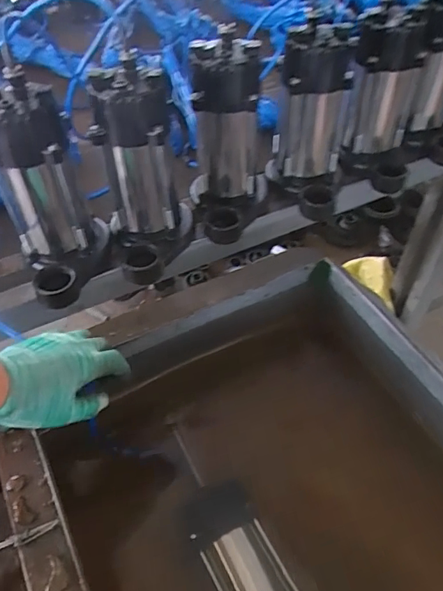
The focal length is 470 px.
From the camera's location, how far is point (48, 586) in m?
0.408

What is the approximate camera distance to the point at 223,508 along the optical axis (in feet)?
1.860

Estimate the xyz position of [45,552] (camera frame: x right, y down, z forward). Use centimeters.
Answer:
(-15.8, 23.0, 42.5)

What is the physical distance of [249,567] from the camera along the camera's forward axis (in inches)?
21.20

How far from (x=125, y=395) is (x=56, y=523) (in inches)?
9.55

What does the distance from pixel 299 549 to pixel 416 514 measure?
0.139 metres

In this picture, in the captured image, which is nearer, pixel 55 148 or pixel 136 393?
pixel 55 148

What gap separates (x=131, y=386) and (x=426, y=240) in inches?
31.19

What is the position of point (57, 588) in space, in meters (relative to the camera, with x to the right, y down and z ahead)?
(-0.142, 0.253, 0.409)

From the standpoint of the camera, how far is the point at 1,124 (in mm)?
493

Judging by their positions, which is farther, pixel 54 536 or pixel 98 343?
pixel 98 343

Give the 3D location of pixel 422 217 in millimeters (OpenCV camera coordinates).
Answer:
(460, -179, 1087)

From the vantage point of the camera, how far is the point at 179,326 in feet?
2.027

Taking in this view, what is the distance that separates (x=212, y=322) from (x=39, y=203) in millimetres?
275

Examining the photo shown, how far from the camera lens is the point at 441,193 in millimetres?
1016

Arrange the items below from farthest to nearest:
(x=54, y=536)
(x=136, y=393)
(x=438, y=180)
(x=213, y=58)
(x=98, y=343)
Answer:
(x=438, y=180), (x=136, y=393), (x=213, y=58), (x=98, y=343), (x=54, y=536)

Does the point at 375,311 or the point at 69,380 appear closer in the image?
the point at 69,380

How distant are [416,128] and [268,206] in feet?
0.991

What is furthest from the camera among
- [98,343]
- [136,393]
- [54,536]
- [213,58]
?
[136,393]

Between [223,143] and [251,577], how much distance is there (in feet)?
1.770

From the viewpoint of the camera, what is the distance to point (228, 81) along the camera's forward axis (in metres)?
0.573

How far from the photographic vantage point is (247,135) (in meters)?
0.647

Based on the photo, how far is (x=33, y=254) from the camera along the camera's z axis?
632 millimetres
